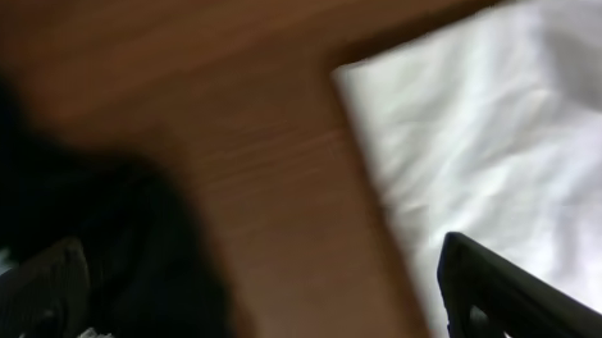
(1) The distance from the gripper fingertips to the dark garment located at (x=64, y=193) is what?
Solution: ~26.2 cm
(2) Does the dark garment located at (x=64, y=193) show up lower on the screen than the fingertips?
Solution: no
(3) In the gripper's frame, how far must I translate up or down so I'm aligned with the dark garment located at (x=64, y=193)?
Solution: down 12.0 cm
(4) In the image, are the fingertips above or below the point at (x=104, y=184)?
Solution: below
